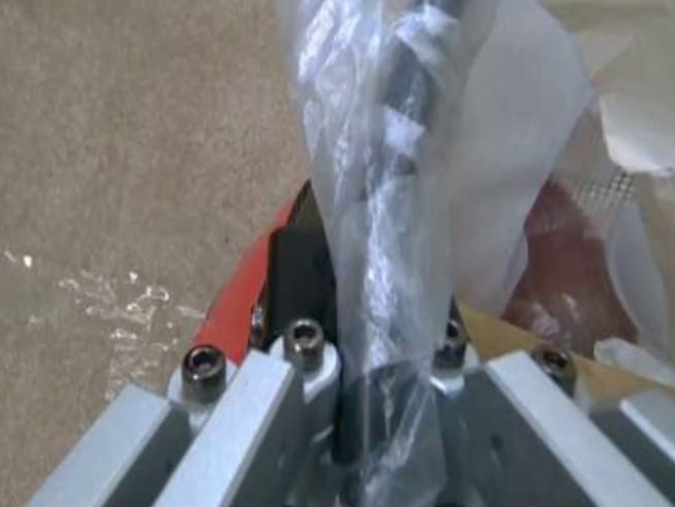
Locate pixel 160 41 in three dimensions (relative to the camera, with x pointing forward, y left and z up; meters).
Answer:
(0.539, 0.199, 0.179)

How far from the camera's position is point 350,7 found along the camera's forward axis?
4.83 inches

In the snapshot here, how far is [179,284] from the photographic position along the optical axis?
0.465m

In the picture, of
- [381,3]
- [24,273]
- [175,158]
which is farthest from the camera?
[175,158]

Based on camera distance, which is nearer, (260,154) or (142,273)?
(142,273)

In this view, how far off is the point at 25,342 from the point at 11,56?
0.223 m

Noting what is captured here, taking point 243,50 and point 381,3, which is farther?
point 243,50

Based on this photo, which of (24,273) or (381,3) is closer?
(381,3)

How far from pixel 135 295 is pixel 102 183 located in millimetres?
92

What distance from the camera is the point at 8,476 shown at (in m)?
0.365

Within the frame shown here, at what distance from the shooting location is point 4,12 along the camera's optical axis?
47.5 cm

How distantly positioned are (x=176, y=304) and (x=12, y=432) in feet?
0.492

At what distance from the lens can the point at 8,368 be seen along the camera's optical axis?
1.266ft

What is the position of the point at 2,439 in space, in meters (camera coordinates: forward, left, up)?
(0.371, 0.259, -0.108)

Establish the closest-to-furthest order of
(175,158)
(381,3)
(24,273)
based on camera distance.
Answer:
(381,3) < (24,273) < (175,158)

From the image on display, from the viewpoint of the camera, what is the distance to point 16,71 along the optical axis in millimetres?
462

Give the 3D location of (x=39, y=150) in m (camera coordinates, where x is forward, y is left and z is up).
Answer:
(0.448, 0.283, 0.074)

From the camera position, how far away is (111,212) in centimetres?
45.8

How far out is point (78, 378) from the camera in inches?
15.96

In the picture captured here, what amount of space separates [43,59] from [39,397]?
0.258 meters

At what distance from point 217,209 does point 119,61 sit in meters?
0.163

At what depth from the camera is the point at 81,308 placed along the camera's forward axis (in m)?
0.422

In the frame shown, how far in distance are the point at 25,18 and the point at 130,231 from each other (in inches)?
8.30
